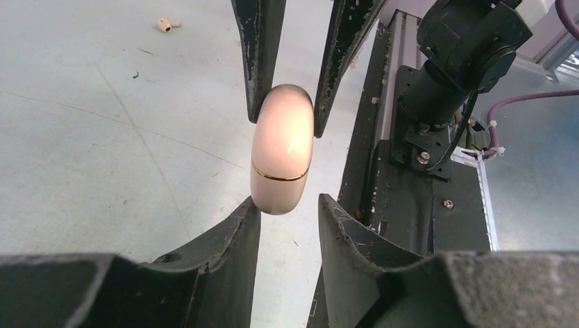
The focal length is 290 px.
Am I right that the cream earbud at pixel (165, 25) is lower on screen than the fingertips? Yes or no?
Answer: No.
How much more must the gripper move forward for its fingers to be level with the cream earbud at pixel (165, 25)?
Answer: The approach depth from the fingertips to the cream earbud at pixel (165, 25) is about 30 cm.
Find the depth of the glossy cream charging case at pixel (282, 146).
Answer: Looking through the camera, the glossy cream charging case is about 10 cm away.
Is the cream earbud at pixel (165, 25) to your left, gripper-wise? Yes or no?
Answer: Yes.
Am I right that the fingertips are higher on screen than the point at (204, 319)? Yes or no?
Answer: Yes.
